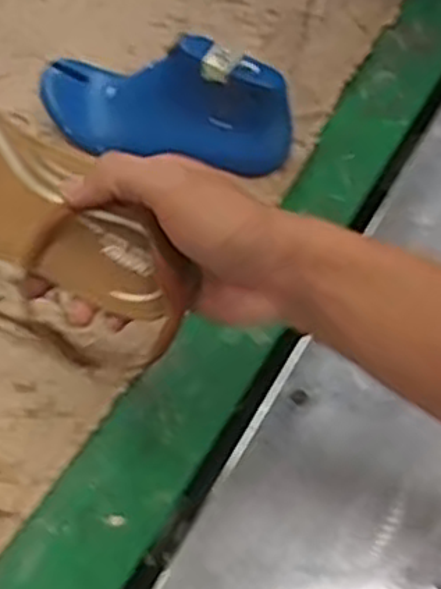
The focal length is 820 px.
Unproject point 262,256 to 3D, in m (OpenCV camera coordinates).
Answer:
(0.021, -0.018, 0.419)

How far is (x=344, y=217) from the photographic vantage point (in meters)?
0.661

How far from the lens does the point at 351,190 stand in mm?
678

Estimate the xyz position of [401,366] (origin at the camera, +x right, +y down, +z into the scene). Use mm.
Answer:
(89, 37, 412)

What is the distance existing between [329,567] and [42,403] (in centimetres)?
21.4

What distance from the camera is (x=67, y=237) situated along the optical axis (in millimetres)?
447

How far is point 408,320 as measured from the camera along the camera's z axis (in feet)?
1.333

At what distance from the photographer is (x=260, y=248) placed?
1.370 feet

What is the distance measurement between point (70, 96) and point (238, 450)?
36.9 centimetres

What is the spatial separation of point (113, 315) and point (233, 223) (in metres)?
0.088

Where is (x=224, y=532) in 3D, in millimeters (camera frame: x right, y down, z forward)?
(2, 141, 476)

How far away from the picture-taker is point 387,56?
802 millimetres

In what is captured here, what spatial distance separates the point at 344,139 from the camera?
0.726 m

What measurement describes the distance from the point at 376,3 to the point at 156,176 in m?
0.535

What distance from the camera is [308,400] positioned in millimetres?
544

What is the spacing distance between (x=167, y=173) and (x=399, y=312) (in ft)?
0.433

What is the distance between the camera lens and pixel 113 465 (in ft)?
1.669
